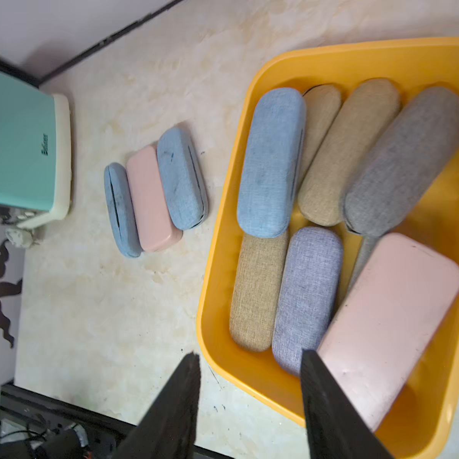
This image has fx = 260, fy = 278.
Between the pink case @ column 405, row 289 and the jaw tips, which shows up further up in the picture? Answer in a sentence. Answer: The pink case @ column 405, row 289 is further up in the picture.
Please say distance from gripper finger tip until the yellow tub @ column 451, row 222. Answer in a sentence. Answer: The distance from the fingertips to the yellow tub is 10.6 inches.
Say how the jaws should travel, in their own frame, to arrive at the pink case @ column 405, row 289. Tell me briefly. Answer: Shift 5.3 inches right, 2.5 inches down and 4.6 inches forward.
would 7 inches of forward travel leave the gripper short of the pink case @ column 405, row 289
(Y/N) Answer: N.
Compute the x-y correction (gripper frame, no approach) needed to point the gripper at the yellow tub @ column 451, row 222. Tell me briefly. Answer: Go 8.0 inches right and 1.1 inches down.
